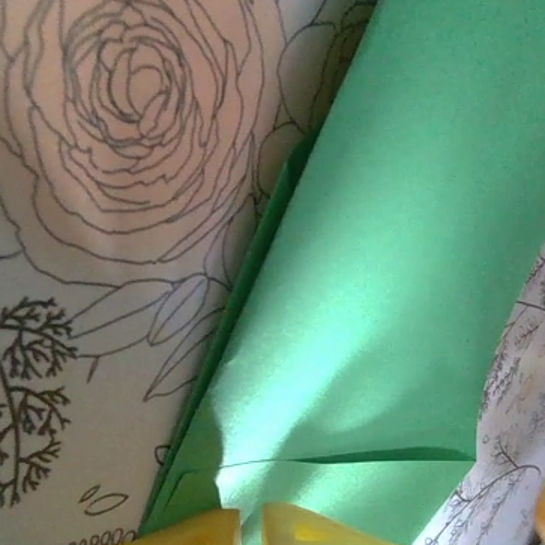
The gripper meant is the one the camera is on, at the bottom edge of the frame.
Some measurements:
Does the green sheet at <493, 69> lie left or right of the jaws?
From what I can see, right.
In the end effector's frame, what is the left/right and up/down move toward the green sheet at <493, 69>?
The gripper should go 1.7 inches to the right and 2.6 inches up.
